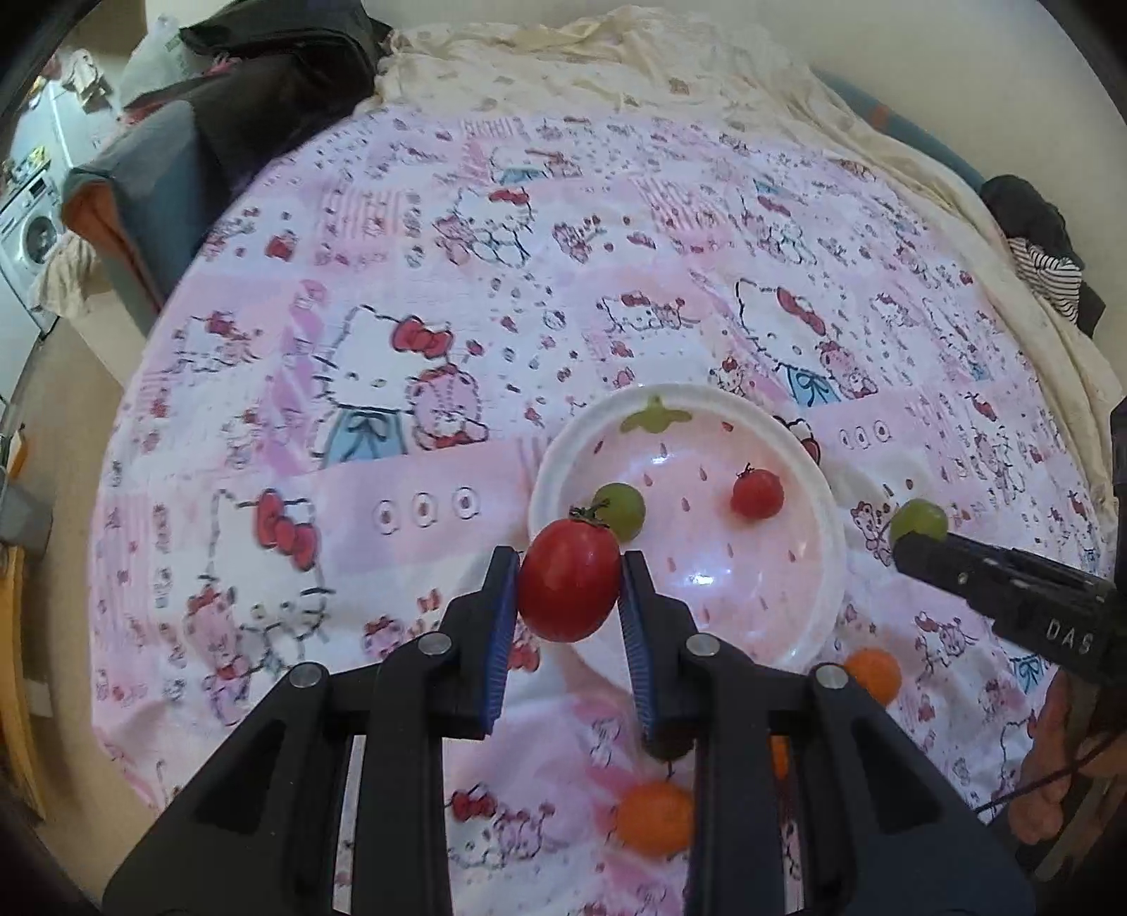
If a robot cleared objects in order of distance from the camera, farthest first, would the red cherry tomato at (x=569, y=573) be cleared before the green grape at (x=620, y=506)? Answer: no
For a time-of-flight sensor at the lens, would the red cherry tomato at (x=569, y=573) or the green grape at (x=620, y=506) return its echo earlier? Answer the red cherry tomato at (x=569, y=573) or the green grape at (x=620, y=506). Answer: the red cherry tomato
